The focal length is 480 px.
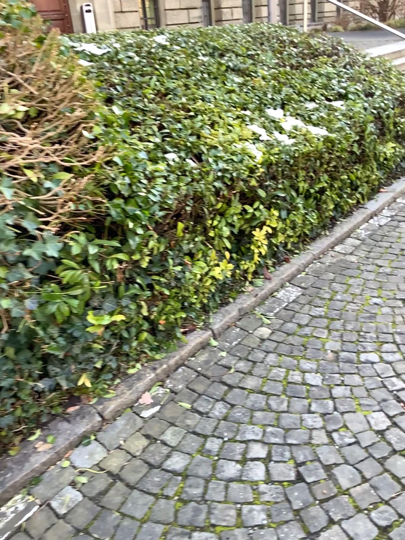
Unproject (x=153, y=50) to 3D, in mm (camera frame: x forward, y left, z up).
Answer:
(3408, 353, 1585)

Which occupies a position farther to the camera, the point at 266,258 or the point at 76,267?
the point at 266,258

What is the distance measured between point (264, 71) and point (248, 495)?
3.24 m

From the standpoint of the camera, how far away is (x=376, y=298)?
2846 mm

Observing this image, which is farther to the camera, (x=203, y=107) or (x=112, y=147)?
(x=203, y=107)

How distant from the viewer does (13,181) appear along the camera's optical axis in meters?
1.88

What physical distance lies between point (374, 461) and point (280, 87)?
2.97m

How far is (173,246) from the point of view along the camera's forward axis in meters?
2.52

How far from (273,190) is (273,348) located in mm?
1142

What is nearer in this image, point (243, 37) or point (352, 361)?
point (352, 361)

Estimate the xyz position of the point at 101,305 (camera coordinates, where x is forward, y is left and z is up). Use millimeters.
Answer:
(2208, 466, -165)

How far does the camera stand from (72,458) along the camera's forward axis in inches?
77.2

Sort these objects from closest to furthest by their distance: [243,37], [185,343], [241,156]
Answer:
[185,343] < [241,156] < [243,37]

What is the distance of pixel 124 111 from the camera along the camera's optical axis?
2570 millimetres

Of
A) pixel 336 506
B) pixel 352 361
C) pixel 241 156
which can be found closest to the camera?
pixel 336 506

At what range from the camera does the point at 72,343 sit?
2.10 metres

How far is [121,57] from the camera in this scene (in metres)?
3.12

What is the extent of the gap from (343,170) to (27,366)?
9.62 feet

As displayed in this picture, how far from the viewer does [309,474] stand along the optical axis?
70.6 inches

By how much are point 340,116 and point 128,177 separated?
2220 mm

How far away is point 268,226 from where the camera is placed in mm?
3156

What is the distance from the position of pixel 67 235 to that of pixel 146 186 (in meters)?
0.49

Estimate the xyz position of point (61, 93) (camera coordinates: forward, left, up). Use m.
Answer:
(2.07, 0.62, 0.77)
